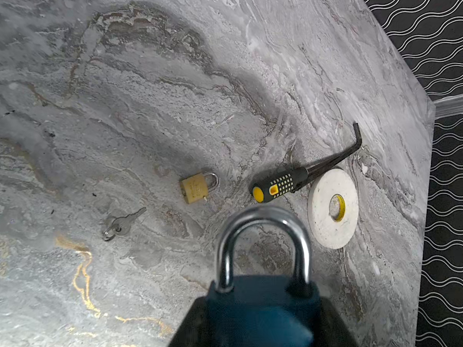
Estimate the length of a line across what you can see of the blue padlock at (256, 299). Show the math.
Real span ≈ 3.6 cm
Opposite edges: (206, 299), (319, 299)
Span in pixels = 319 - 206 = 113 px
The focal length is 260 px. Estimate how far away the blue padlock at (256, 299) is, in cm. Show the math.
Distance from the camera = focal length × real span / span in pixels = 260 × 3.6 / 113 = 8.3 cm
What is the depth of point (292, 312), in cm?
7.9
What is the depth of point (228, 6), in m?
0.322
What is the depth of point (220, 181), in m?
0.300
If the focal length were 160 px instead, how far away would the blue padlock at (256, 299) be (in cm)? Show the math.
Distance from the camera = focal length × real span / span in pixels = 160 × 3.6 / 113 = 5.1 cm
